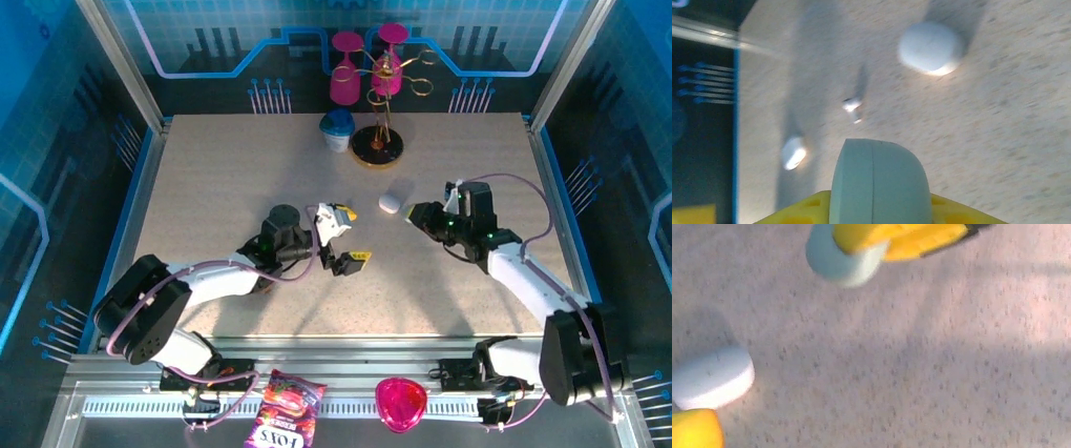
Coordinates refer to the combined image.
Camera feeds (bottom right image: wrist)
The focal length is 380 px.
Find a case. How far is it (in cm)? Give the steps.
Pixel: (711, 375)
Opposite edges: (702, 356), (722, 406)
Span in the image = sqrt((722 - 702)**2 + (406 - 356)**2) = 54 px
True span ~ 4.2 cm
Depth = focal length * true span / span in the image = 380 * 4.2 / 54 = 29.6 cm
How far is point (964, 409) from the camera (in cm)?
28.7
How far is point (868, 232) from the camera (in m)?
0.185
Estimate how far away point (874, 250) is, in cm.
21.0
